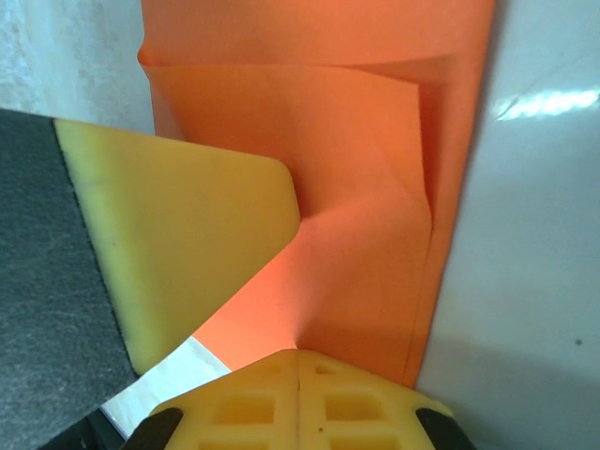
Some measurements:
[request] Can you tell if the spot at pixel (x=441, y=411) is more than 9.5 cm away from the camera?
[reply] No
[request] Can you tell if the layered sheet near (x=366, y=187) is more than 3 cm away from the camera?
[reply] Yes
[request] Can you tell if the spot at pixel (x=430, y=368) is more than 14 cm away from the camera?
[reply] No
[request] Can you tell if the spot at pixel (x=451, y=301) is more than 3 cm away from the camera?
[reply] Yes
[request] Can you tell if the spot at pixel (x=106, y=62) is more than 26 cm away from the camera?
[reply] No
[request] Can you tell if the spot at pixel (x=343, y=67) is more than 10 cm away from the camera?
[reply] No
